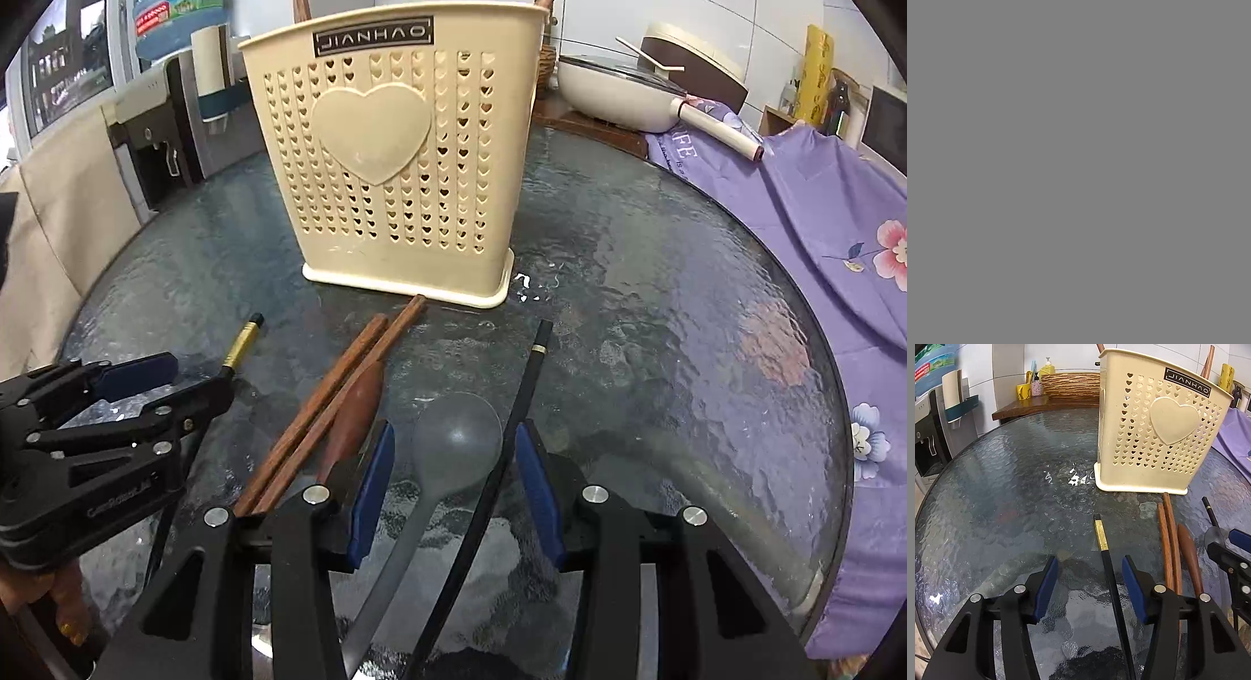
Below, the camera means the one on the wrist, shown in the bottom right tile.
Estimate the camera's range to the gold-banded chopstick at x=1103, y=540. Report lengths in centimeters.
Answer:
13.7 centimeters.
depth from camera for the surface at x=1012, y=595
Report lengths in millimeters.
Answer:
66 millimeters.
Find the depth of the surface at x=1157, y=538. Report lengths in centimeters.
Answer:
14.7 centimeters.
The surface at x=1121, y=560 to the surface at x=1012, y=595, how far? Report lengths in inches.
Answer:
3.8 inches.
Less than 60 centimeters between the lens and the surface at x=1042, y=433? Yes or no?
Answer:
Yes.
